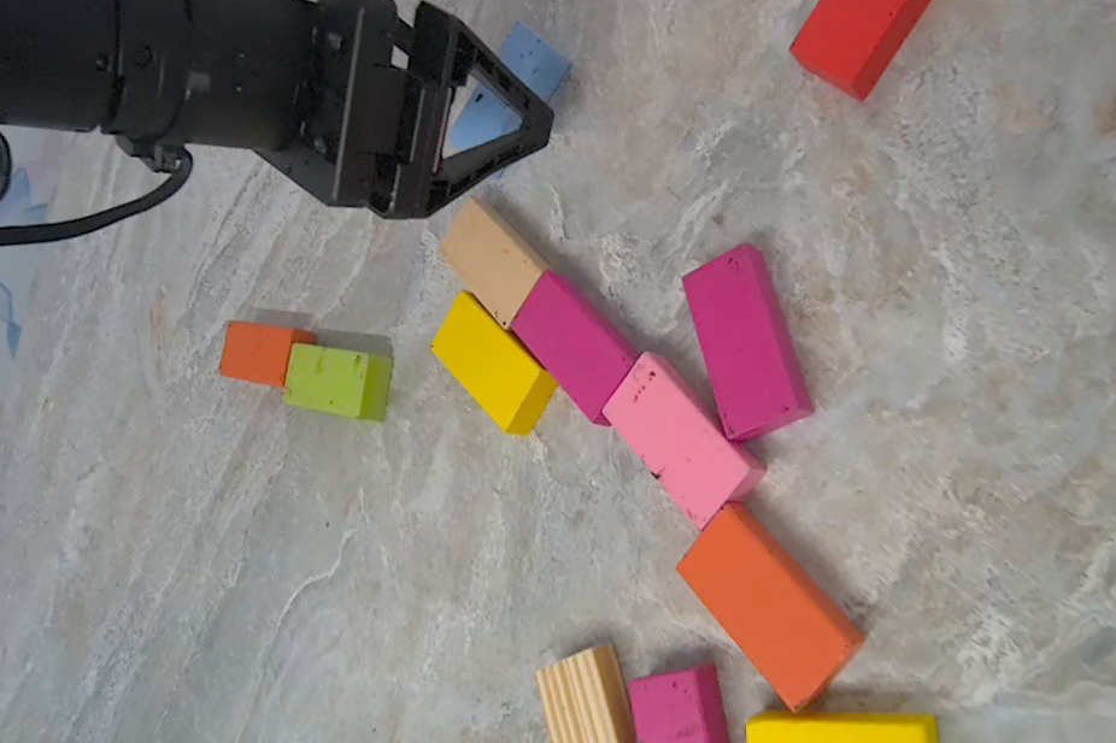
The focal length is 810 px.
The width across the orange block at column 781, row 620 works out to 3.3 centimetres.
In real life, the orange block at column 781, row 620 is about 6.1 centimetres long.
